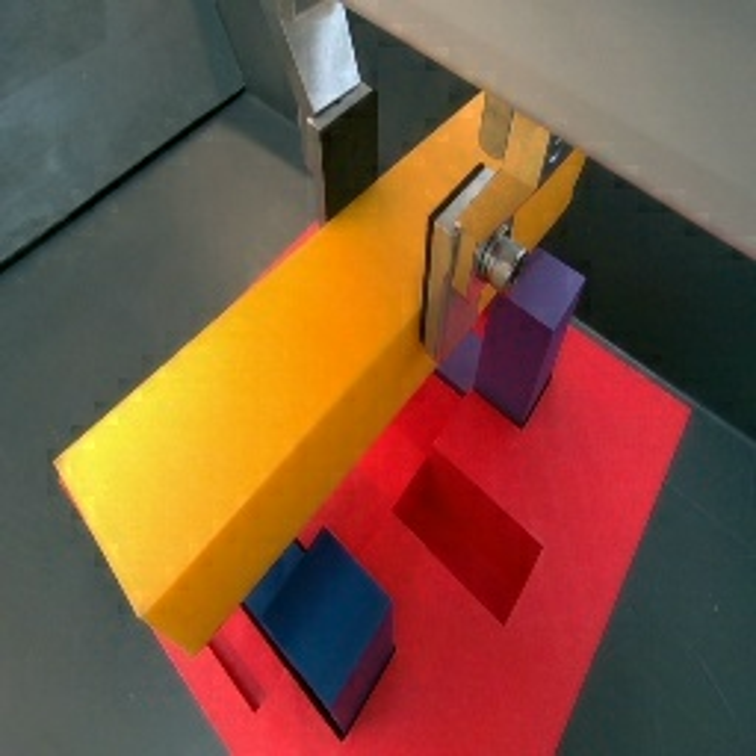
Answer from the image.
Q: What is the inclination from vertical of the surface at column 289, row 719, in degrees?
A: 88 deg
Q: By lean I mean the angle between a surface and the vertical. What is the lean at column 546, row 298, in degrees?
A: 89 deg
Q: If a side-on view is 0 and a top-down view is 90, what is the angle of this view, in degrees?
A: 55 deg
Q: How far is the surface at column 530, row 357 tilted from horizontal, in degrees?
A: 88 deg
